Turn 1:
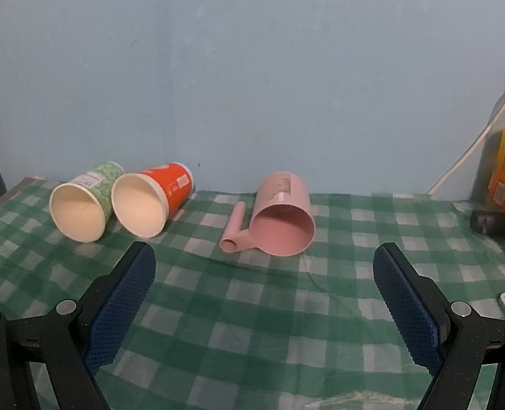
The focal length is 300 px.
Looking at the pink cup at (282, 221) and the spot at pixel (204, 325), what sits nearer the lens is the spot at pixel (204, 325).
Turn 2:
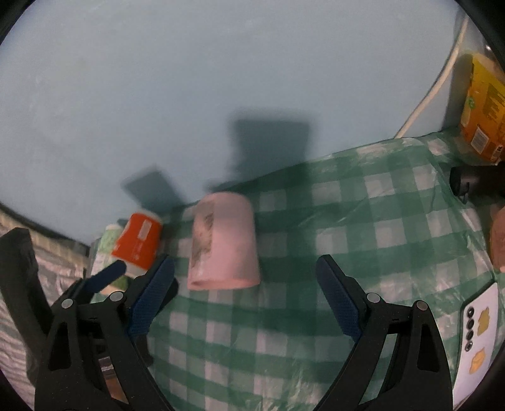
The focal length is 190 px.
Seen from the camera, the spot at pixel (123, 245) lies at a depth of 9.9 inches.
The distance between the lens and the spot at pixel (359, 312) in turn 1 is 10.8 inches.
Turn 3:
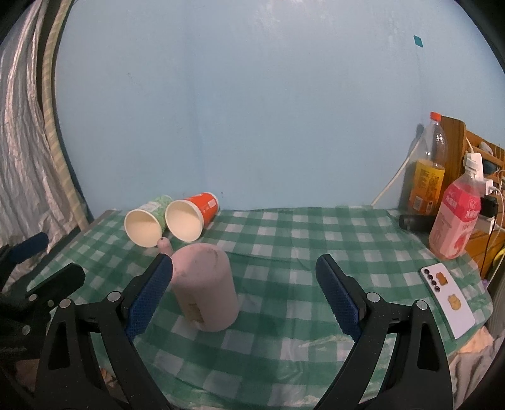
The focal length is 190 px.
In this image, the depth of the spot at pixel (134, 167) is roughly 18.5 inches.
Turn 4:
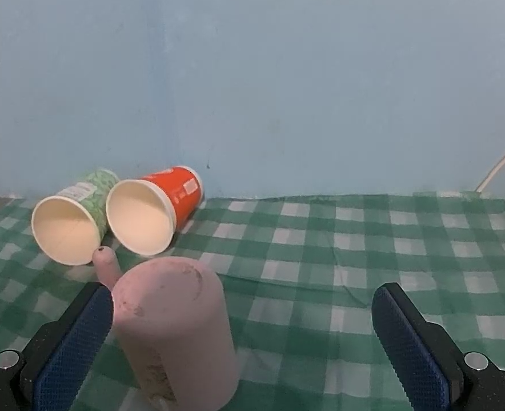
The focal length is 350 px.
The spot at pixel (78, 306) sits 3.6 inches from the camera.
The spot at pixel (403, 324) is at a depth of 3.4 inches.
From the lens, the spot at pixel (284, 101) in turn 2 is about 6.6 inches away.
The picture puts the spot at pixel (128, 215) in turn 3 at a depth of 13.3 inches.
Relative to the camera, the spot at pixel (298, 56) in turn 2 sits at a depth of 4.9 inches.
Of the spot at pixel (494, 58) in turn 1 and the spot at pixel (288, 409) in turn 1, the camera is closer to the spot at pixel (288, 409) in turn 1.
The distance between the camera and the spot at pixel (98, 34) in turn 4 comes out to 15.4 inches.
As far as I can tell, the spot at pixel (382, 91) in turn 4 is 15.4 inches from the camera.
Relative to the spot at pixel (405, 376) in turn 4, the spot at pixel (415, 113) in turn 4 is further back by 12.4 inches.
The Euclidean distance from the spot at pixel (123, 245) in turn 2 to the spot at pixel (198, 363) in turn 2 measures 8.0 inches.
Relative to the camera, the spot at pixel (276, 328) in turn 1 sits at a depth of 10.4 inches.
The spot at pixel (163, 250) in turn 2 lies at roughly 12.2 inches from the camera.
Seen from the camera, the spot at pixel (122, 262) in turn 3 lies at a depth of 12.5 inches.
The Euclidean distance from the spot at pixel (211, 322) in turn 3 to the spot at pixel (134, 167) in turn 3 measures 17.8 inches.
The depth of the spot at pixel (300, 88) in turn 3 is 13.3 inches.
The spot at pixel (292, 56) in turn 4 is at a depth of 15.1 inches.
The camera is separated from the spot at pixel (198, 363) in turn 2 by 7.7 inches.
